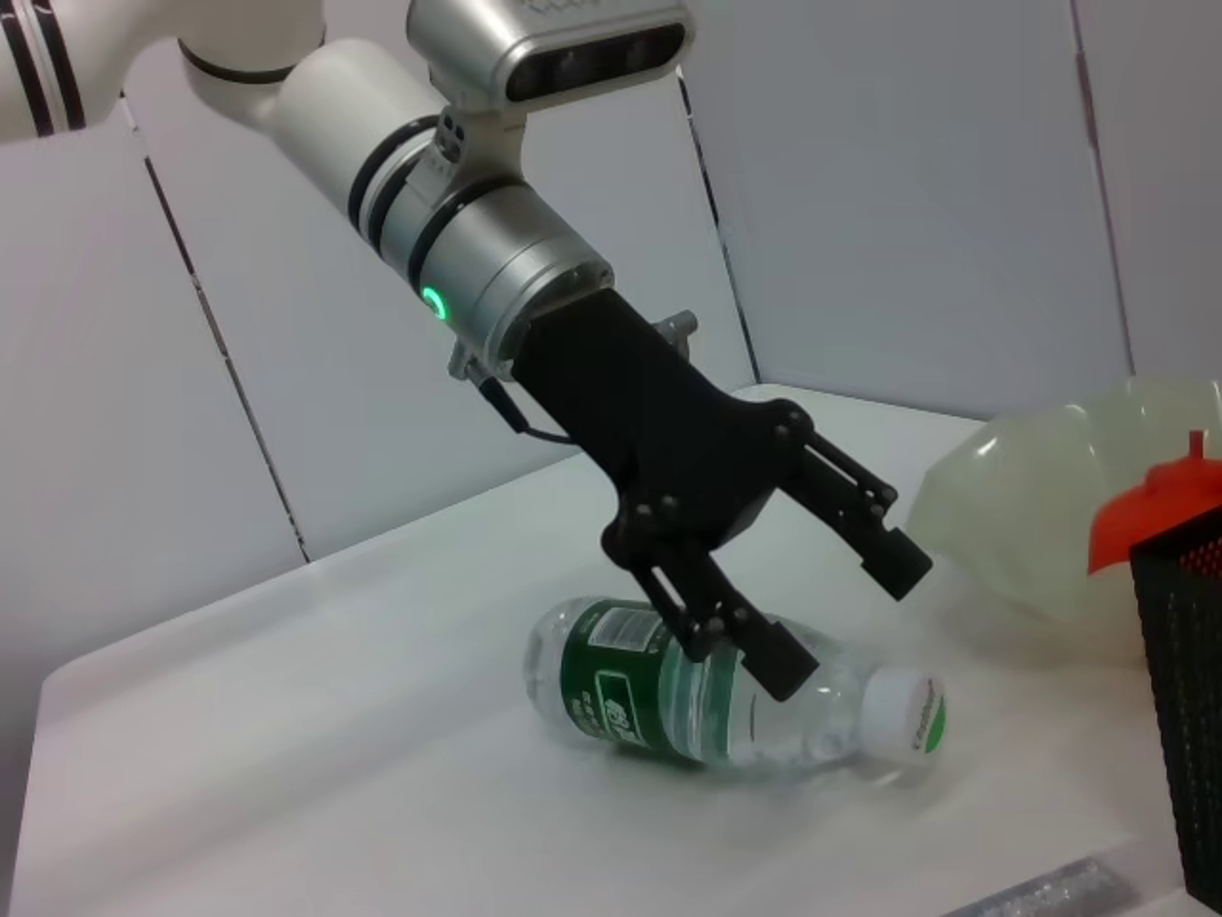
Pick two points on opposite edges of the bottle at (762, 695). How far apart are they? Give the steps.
Actual size ~ 17.5 cm
Opposite edges: (523, 665), (944, 718)
Size in the image = sqrt((944 - 523)**2 + (718 - 665)**2) = 424 px
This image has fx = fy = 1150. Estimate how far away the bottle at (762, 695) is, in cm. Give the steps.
Distance = focal length * actual size / size in the image = 1150 * 17.5 / 424 = 47.5 cm
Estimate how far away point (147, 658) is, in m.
0.768
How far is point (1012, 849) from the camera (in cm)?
36.8
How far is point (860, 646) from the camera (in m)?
0.515
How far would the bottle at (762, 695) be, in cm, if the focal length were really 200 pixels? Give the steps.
Distance = focal length * actual size / size in the image = 200 * 17.5 / 424 = 8.3 cm
